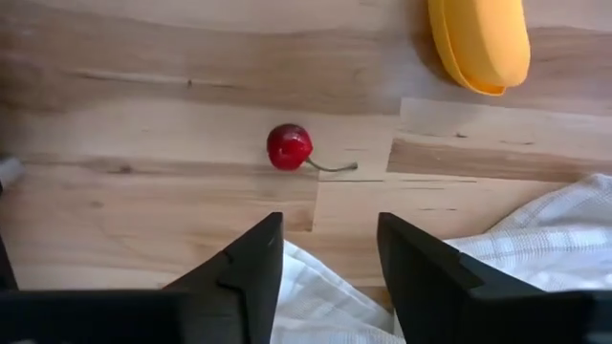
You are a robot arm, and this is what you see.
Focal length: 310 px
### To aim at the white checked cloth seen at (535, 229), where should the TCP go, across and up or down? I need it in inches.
Jog 5.0 in to the right and 1.5 in down.

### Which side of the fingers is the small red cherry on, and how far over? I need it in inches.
0.8 in to the left.

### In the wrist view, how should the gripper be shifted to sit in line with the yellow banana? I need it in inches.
Correction is 2.5 in to the right and 2.5 in up.

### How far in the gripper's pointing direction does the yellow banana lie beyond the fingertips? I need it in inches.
About 1.8 in.

